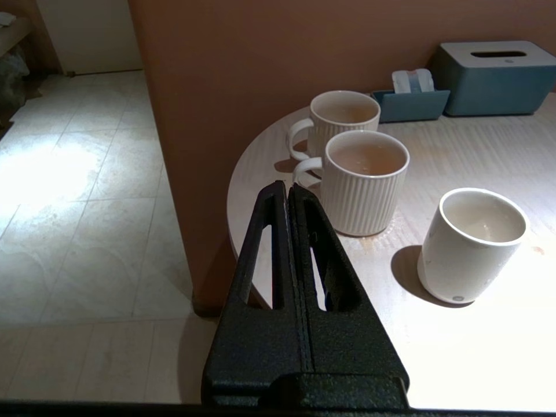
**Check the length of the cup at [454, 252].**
Best guess, 11.7 cm.

